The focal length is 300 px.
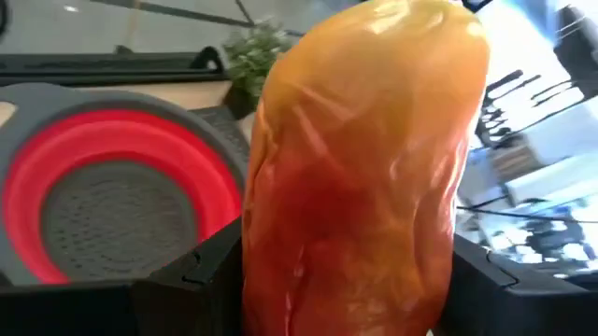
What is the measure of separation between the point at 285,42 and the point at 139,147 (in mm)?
362

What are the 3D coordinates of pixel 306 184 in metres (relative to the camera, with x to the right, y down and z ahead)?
(0.001, 0.003, 0.067)

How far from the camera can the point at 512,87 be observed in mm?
3420

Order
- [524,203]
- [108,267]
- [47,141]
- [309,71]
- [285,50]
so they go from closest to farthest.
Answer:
[309,71]
[47,141]
[108,267]
[285,50]
[524,203]

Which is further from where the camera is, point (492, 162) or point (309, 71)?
point (492, 162)

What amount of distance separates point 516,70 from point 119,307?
14.025ft

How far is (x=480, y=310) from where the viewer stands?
7.2 cm

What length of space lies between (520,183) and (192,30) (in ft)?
13.31

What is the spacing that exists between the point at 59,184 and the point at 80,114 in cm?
7.0

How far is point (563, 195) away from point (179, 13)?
4.50 m

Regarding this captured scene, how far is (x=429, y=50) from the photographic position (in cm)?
6.6

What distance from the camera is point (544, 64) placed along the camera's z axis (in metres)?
3.20

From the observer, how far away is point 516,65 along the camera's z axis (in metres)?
3.33

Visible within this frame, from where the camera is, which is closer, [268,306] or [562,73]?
[268,306]

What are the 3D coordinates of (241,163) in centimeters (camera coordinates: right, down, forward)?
(-6.3, -0.8, 32.0)

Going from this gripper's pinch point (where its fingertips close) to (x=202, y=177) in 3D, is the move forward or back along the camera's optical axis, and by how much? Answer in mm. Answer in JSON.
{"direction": "forward", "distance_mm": 213}

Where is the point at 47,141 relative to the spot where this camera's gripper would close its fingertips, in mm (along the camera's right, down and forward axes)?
(-199, -41, 112)

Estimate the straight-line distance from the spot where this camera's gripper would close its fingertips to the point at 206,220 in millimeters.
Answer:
240

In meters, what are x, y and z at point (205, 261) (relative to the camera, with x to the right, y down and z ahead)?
(-0.023, 0.021, 0.071)

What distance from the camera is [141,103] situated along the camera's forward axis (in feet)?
0.90

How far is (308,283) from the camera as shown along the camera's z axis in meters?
0.07

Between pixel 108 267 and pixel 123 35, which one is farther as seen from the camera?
pixel 123 35

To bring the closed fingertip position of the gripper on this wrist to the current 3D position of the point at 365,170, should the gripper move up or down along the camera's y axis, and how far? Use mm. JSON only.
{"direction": "up", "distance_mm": 19}

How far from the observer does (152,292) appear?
0.05 meters

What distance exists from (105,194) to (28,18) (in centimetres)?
172.9

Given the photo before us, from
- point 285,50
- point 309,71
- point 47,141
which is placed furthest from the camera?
point 285,50

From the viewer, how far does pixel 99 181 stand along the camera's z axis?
29.1 centimetres
